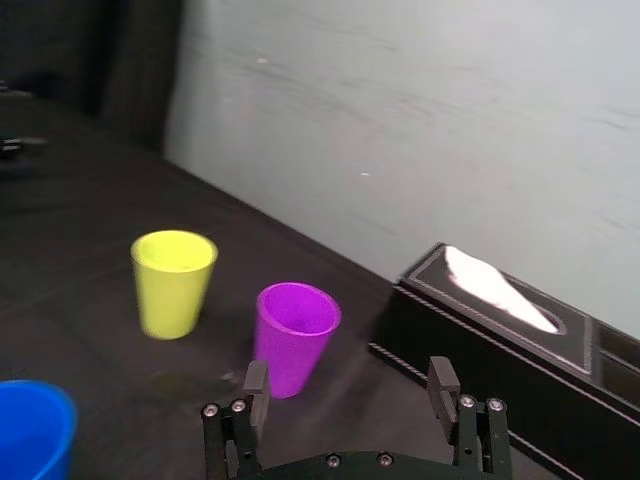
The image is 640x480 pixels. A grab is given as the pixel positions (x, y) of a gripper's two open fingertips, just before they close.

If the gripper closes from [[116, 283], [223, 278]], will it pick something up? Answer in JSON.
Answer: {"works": true}

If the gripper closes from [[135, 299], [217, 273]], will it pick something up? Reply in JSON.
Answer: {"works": true}

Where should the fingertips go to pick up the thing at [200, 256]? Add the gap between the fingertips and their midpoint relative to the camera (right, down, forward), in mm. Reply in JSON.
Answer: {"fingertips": [[119, 276], [221, 282]], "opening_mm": 84, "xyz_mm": [-131, 29, 342]}

